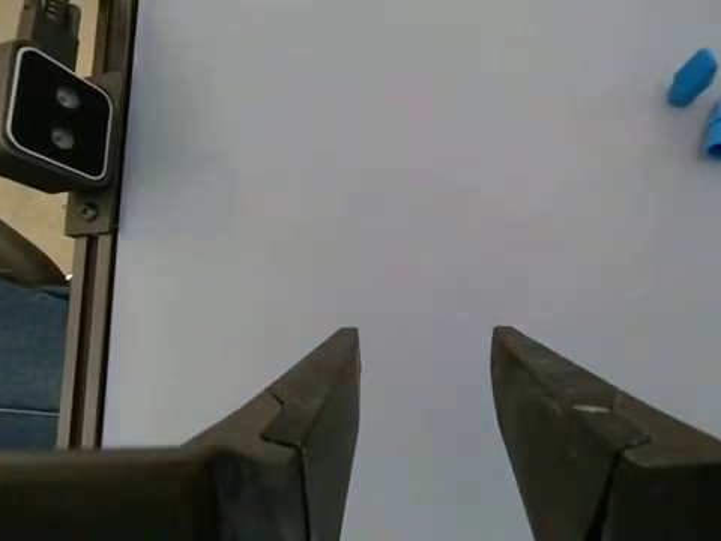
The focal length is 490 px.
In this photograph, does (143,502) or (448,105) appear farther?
(448,105)

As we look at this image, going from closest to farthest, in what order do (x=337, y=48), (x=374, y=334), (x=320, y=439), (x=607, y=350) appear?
(x=320, y=439) < (x=607, y=350) < (x=374, y=334) < (x=337, y=48)

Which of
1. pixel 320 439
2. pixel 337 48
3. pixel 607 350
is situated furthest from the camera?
pixel 337 48

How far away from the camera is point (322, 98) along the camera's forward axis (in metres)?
0.212

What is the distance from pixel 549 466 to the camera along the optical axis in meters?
0.077

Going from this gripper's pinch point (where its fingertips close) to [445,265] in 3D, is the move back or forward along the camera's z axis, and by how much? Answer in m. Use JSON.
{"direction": "forward", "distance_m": 0.077}

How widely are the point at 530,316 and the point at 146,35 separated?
22.5cm

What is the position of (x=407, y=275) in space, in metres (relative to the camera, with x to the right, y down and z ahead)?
(0.018, 0.002, 0.189)

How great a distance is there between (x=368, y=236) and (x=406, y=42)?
0.085 meters

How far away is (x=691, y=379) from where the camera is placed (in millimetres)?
157

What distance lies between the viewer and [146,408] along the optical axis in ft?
0.687

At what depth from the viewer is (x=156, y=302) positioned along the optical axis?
216 millimetres

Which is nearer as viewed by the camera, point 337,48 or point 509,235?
point 509,235

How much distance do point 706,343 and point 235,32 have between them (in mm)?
233

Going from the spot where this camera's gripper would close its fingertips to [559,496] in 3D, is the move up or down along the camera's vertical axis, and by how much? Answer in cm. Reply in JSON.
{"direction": "down", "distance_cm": 1.7}

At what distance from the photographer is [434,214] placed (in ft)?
0.625

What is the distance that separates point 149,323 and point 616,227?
7.58 inches

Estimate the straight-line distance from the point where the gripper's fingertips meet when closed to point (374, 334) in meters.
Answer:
0.081

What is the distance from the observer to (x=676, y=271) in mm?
164

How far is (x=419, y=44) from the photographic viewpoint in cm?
20.5

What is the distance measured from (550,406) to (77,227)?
0.221 m

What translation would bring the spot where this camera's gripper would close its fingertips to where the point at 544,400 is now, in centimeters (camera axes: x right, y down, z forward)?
(1.4, 0.3, -3.1)

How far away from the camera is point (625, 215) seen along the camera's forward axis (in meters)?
0.172

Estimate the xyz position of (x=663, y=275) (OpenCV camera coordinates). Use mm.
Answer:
(105, 2, 165)

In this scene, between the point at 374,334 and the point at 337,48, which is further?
the point at 337,48

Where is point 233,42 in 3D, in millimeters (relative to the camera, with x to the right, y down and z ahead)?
(-59, -106, 230)

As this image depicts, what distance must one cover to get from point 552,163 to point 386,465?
0.128 meters
